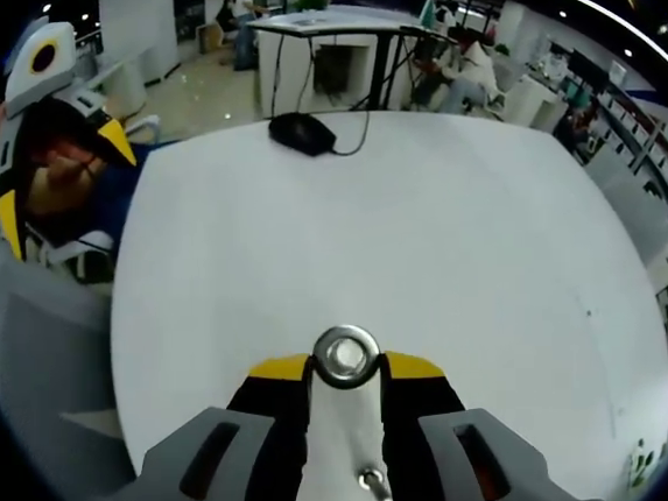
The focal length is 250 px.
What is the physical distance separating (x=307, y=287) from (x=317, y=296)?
0.042 ft

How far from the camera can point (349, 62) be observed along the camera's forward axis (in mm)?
1731

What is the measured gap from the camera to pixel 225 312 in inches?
7.87

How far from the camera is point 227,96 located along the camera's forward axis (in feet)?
6.782

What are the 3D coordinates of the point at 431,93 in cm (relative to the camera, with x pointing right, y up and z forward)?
(80.8, 129.4, 162.9)

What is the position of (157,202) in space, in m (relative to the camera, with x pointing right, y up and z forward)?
(-0.235, 0.063, 0.264)

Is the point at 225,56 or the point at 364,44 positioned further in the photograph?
the point at 225,56

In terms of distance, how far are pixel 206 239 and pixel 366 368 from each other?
0.207 m

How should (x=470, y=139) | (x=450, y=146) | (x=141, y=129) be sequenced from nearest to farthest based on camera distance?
(x=450, y=146) < (x=470, y=139) < (x=141, y=129)

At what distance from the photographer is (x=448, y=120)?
0.427 metres

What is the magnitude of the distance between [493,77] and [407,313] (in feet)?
6.975

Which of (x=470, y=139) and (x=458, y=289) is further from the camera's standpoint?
(x=470, y=139)

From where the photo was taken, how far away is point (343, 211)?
269 mm

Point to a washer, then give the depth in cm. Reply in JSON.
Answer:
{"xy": [322, 359], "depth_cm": 12.3}

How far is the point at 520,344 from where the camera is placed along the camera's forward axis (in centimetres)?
19.3

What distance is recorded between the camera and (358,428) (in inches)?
6.13

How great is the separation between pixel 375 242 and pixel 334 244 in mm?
43

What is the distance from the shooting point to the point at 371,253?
9.55 inches
